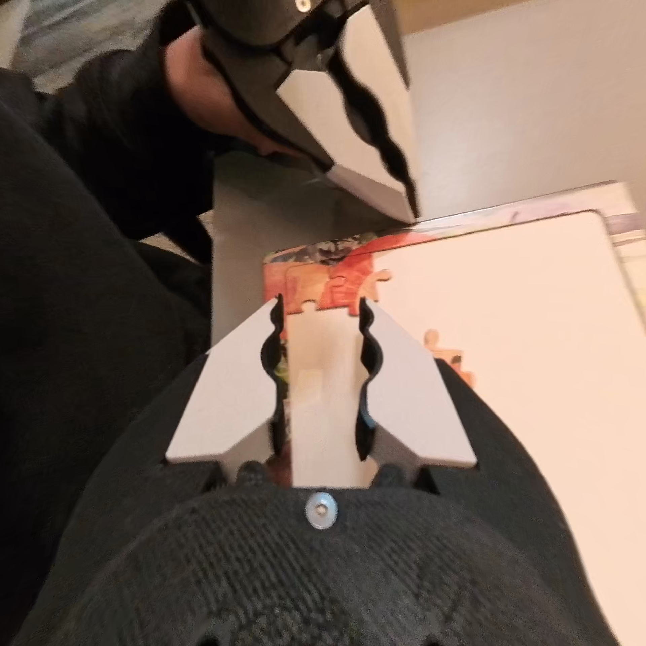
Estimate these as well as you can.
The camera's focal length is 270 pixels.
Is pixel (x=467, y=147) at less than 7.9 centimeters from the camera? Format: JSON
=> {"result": false}
